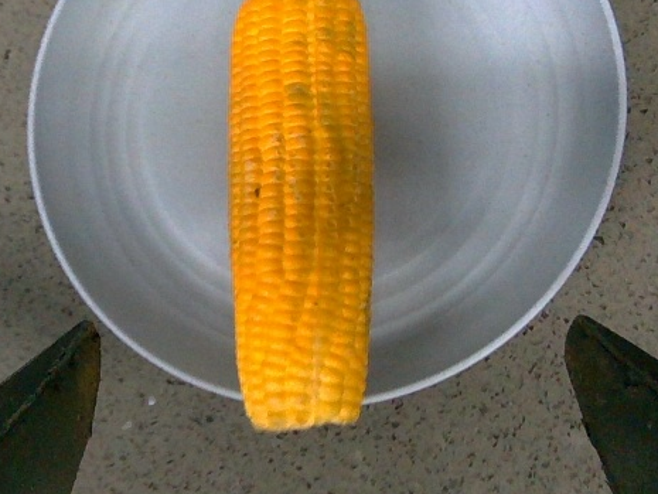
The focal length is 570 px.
Question: Give the straight-line distance between the corn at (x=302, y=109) and the tool tip. Spell it out.
Answer: four inches

Question: which way to nudge the arm for the plate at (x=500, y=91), left or right
Answer: right

Question: If the hand keeps moving straight where it points, how far until the fingertips are level with the plate? Spell it out.
Answer: five inches

